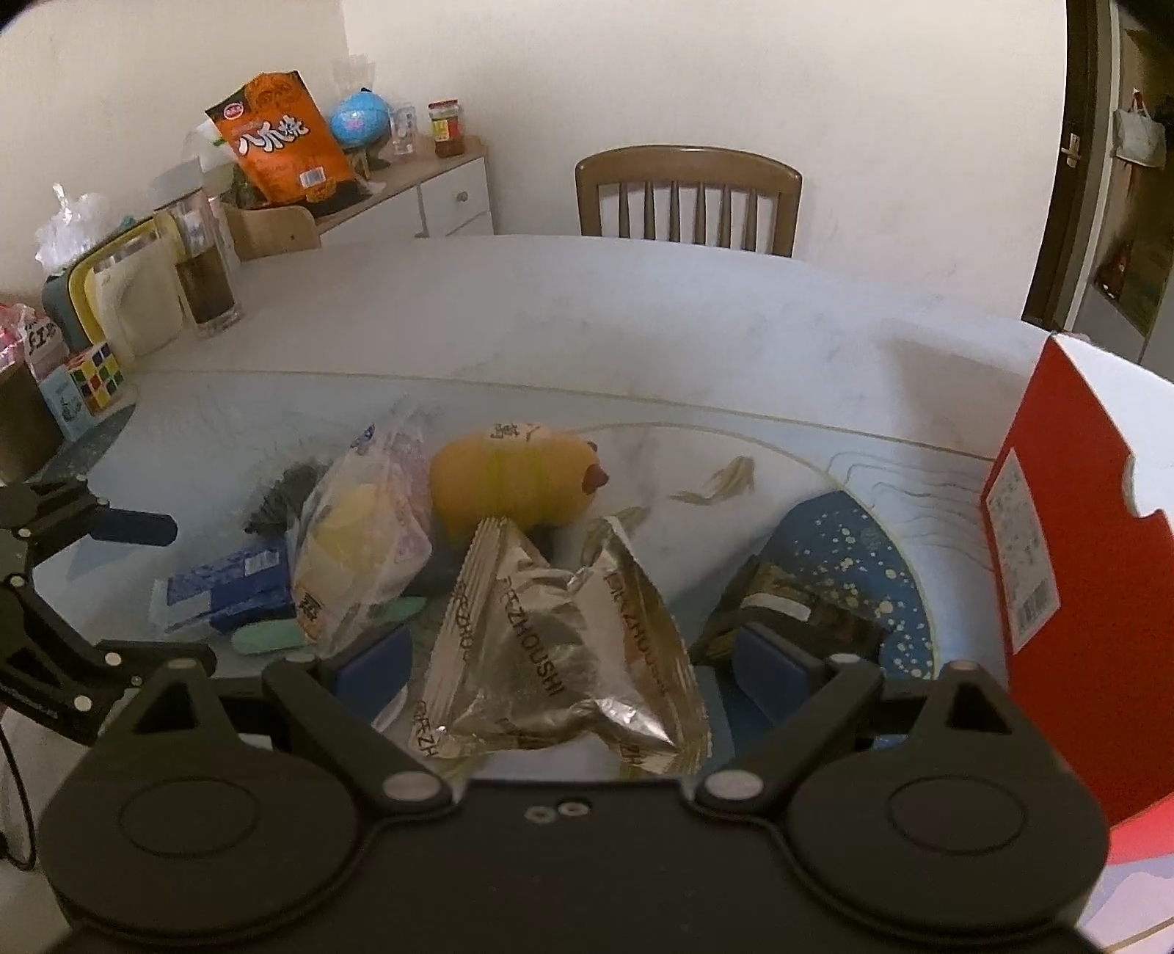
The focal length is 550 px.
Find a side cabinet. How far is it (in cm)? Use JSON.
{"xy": [412, 184], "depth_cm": 84.8}
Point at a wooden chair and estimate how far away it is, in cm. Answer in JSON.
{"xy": [687, 195], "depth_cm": 101.3}
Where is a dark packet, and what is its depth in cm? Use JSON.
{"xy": [793, 610], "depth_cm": 18.3}
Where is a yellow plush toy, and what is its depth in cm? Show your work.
Pixel: (514, 478)
Edges: (429, 490), (601, 468)
Size in pixels = sqrt((601 - 429)^2 + (490 - 468)^2) = 173 px
Actual size: about 7.5 cm
Depth = focal length * actual size / size in pixels = 550 * 7.5 / 173 = 23.8 cm
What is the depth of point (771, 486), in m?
0.27
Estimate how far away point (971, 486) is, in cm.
26.0
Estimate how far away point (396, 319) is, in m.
0.44
